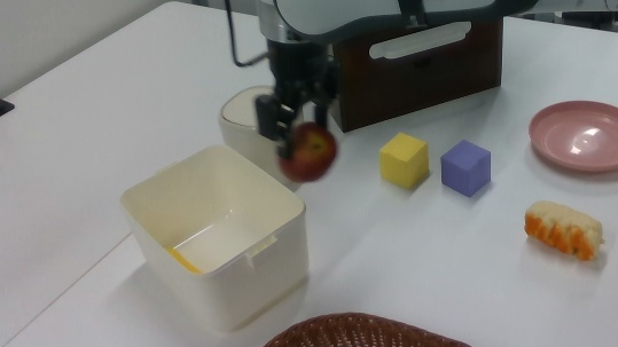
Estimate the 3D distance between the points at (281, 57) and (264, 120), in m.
0.083
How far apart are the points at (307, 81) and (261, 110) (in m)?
0.073
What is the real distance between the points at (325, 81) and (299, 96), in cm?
8.6
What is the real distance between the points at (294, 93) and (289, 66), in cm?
4.8
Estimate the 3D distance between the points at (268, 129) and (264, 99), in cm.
4.1
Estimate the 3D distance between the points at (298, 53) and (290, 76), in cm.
3.3
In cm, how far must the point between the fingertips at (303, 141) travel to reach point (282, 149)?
4.8
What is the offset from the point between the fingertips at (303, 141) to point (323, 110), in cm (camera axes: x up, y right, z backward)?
4.1, 2.8, 0.1
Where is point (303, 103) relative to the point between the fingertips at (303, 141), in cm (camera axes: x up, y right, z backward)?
5.2, 0.4, 4.8
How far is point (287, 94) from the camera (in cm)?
85.4
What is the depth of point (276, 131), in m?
0.861
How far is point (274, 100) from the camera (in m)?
0.849
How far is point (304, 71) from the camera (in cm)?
83.3
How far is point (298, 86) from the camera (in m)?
0.867
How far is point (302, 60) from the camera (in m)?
0.824
